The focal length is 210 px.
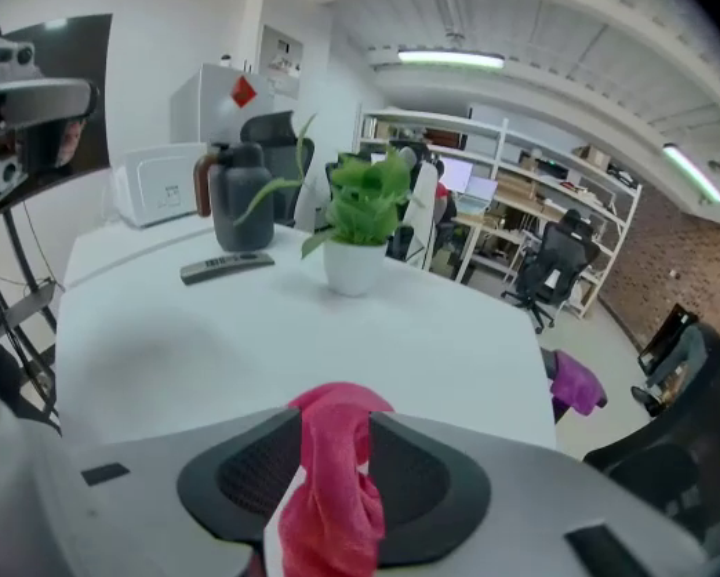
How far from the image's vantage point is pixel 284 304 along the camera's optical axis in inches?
10.95

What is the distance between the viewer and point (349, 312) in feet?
0.936

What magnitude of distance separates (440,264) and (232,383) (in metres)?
2.845

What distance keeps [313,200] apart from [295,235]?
223.9 centimetres

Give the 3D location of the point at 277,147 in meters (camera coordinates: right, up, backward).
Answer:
(-0.416, 0.762, -0.951)

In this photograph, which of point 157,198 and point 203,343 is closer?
point 203,343

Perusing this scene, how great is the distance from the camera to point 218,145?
298 mm

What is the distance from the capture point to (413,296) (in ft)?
1.160

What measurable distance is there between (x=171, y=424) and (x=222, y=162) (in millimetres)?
421

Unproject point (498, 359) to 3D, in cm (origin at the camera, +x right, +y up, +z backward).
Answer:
(19.2, -9.3, -25.0)

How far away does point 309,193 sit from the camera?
240.6 cm

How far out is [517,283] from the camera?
1823mm

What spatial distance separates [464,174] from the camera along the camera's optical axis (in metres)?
2.143

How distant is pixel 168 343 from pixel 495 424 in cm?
36.9

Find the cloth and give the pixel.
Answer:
(333, 511)

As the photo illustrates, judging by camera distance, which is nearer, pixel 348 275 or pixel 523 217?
pixel 348 275

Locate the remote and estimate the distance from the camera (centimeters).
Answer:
(226, 269), 32.2 centimeters

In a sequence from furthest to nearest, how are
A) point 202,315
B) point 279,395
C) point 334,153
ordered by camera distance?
point 334,153 → point 202,315 → point 279,395

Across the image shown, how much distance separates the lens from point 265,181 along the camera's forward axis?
0.376 metres
